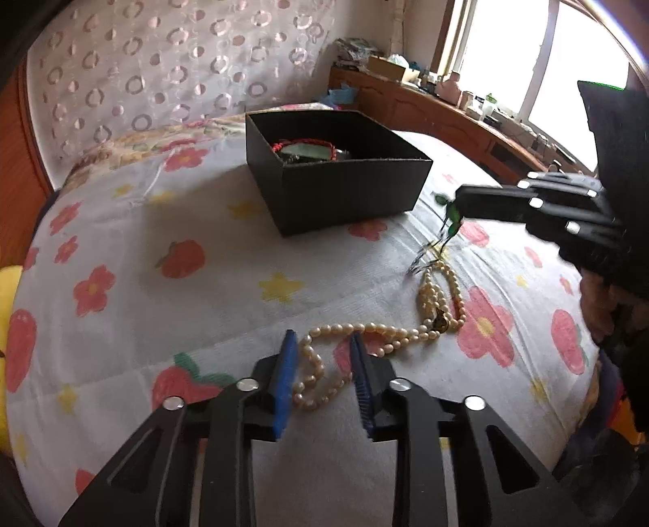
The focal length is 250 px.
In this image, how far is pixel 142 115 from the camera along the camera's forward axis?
1.149 m

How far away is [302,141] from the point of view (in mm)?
202

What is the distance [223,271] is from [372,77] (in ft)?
6.305

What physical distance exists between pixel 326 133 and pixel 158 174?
192 mm

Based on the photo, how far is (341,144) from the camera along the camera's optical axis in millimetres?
258

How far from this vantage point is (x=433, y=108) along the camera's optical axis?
1134mm

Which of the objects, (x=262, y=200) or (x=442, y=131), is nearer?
(x=262, y=200)

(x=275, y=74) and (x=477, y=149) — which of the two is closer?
(x=477, y=149)

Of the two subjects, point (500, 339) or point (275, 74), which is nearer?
point (500, 339)

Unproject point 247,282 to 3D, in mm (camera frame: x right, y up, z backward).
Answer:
(-47, -4, -149)

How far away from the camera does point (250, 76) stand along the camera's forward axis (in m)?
1.390

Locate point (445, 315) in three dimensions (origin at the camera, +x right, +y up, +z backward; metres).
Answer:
(0.082, -0.027, -0.153)

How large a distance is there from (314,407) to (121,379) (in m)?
0.109

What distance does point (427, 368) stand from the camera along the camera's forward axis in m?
0.130

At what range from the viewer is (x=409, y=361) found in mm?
132

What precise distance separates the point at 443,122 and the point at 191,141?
132.1 cm

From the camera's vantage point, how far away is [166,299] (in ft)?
0.432
